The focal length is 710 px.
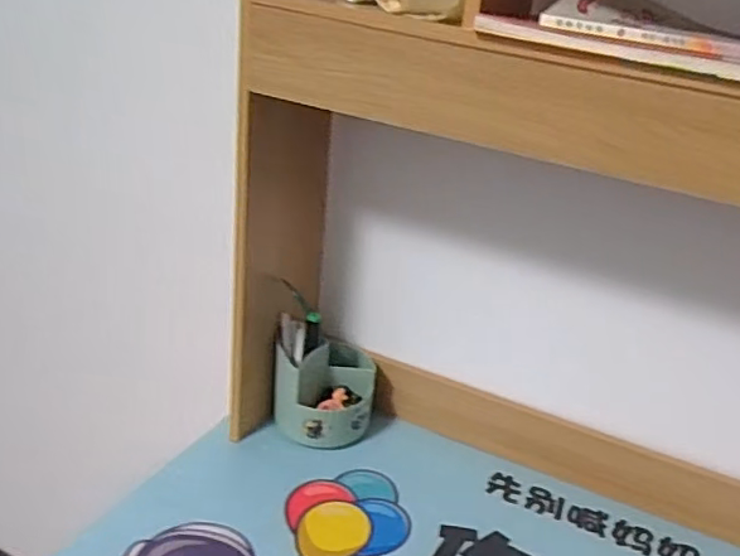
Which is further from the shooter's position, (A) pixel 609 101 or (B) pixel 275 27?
(B) pixel 275 27

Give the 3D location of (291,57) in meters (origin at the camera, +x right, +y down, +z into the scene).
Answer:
(-0.069, -0.196, 0.641)

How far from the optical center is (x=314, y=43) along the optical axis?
0.628 m

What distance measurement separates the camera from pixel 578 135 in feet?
1.838

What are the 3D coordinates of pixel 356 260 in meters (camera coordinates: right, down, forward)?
(-0.017, -0.022, 0.895)

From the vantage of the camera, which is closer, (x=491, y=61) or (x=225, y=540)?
(x=491, y=61)

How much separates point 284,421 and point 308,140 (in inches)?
13.32

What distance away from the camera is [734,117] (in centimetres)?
50.3

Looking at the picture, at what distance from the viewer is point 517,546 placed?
737mm

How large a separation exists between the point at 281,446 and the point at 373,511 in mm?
149

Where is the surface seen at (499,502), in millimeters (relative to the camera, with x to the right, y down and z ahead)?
(148, 257, 797)

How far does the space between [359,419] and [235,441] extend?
0.495 ft

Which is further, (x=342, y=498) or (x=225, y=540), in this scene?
(x=342, y=498)

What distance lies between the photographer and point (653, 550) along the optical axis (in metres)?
0.751

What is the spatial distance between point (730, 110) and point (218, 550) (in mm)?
590

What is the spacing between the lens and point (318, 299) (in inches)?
35.72

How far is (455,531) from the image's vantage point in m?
0.749

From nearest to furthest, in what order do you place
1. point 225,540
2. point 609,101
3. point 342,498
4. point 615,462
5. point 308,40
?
point 609,101, point 308,40, point 225,540, point 342,498, point 615,462

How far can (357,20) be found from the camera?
0.608 metres

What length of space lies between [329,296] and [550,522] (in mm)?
381

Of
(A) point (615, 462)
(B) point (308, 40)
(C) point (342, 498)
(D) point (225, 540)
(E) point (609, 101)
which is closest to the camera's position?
(E) point (609, 101)

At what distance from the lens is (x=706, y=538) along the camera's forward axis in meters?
0.773

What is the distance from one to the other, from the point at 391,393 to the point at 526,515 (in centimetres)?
23.1
